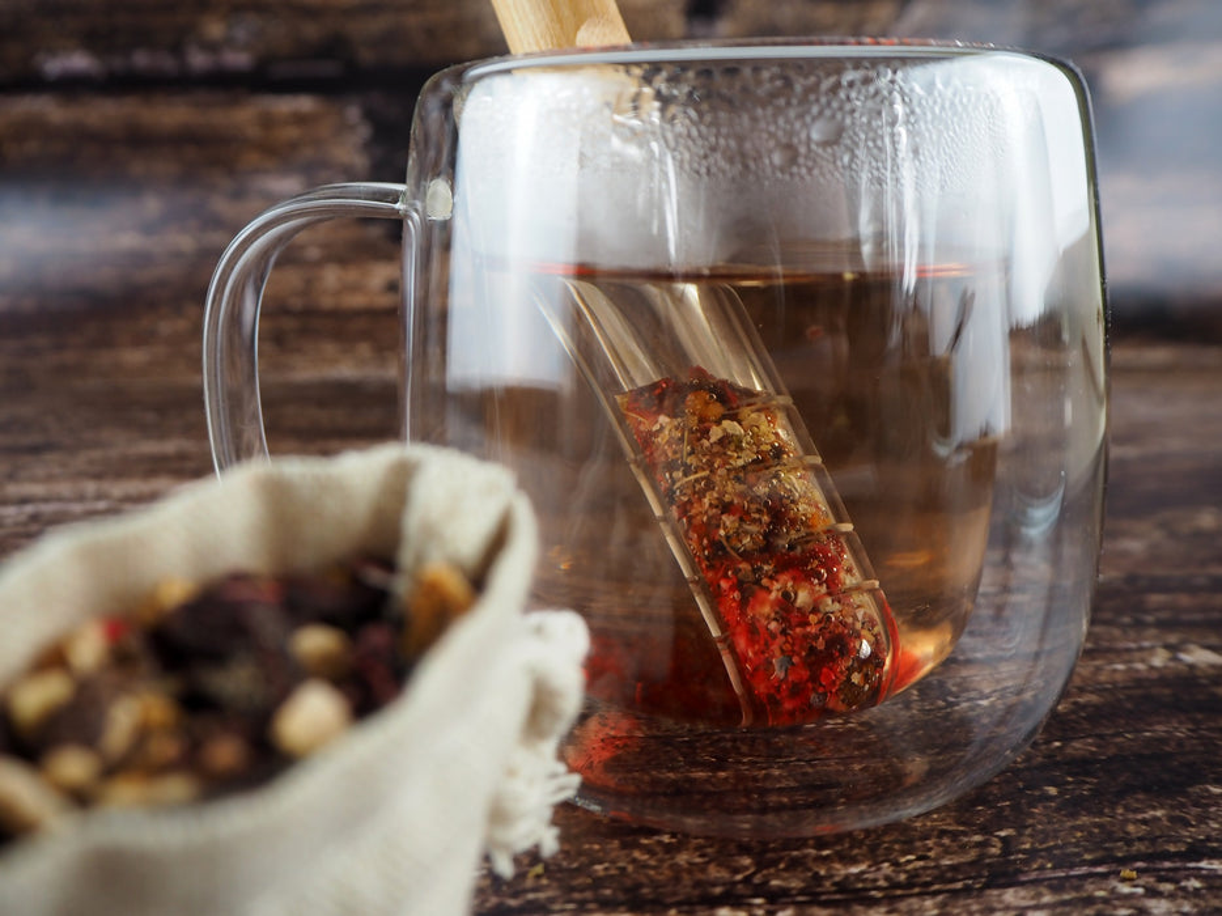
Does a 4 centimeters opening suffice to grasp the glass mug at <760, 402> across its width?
nope

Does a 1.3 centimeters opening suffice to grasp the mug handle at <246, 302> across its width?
nope

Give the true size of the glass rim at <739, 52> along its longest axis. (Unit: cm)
7.3

